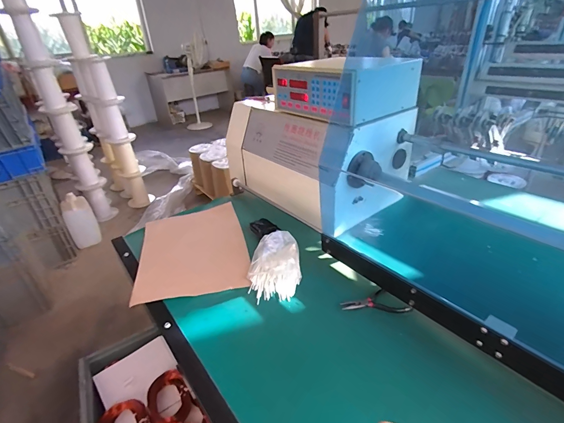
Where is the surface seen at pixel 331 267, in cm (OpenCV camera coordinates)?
(11.0, 12.5, 68.8)

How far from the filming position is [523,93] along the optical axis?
3.175 feet

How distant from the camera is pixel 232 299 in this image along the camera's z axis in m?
0.615

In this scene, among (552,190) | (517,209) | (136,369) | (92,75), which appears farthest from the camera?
(92,75)

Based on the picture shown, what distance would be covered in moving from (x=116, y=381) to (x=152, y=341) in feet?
0.524

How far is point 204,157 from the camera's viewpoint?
8.199ft

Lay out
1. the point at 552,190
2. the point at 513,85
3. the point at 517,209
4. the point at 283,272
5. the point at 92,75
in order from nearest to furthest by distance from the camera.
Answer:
the point at 283,272 → the point at 517,209 → the point at 513,85 → the point at 552,190 → the point at 92,75

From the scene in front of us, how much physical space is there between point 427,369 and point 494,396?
0.296ft

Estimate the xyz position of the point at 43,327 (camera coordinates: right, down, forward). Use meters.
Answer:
(-1.413, 0.684, 1.829)

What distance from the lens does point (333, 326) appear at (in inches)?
22.05

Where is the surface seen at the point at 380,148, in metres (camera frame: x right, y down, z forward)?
(0.243, -0.154, 0.759)

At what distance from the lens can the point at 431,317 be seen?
0.523 m

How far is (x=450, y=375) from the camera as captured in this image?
1.572 ft

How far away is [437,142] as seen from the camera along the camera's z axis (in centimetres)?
74.7

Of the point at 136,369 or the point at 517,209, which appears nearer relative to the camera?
the point at 517,209

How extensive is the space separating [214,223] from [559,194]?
2.373m

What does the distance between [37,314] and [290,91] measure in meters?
1.970

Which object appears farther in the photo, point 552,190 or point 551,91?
point 552,190

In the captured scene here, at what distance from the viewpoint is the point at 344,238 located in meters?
0.768

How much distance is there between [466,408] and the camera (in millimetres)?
452

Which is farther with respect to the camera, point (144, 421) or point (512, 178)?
point (512, 178)

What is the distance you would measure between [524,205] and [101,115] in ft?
9.112

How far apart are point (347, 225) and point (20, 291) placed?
183.0 centimetres
